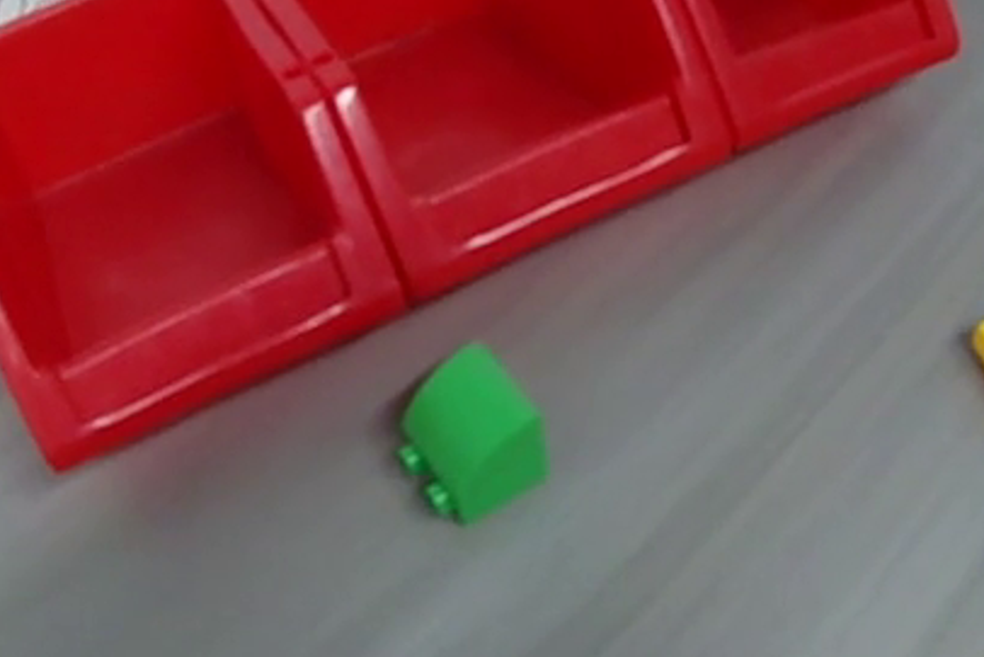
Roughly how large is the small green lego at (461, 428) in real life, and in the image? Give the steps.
Actual span: about 4.1 cm
Endpoints: (426, 381), (514, 497)
Span in pixels = sqrt((514 - 426)^2 + (497 - 381)^2) = 146 px
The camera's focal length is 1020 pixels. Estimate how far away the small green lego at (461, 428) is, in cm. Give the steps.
Distance from the camera = focal length * actual span / span in pixels = 1020 * 4.1 / 146 = 28.6 cm
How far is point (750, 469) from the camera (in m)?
0.281
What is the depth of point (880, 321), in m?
0.311
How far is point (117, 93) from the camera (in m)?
0.384
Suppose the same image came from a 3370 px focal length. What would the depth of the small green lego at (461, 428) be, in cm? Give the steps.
Distance from the camera = focal length * actual span / span in pixels = 3370 * 4.1 / 146 = 94.6 cm
